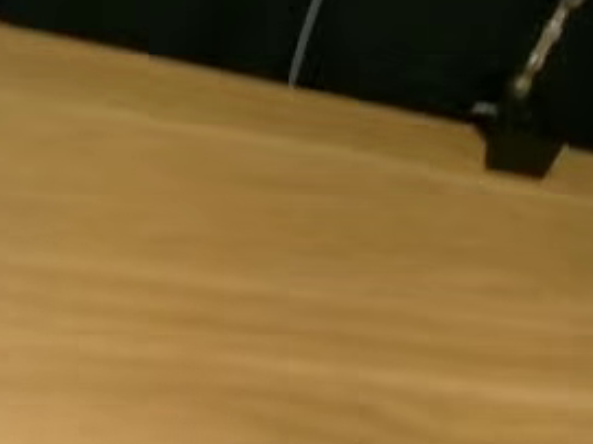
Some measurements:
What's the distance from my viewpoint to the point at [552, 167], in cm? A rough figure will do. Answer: 62 centimeters
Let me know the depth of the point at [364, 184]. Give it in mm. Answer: 549 millimeters
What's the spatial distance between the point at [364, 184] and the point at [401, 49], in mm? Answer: 205 millimeters
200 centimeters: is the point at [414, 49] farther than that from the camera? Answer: No
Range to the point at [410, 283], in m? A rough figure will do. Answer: 0.50 meters
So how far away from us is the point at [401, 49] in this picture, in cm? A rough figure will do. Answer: 71 centimeters
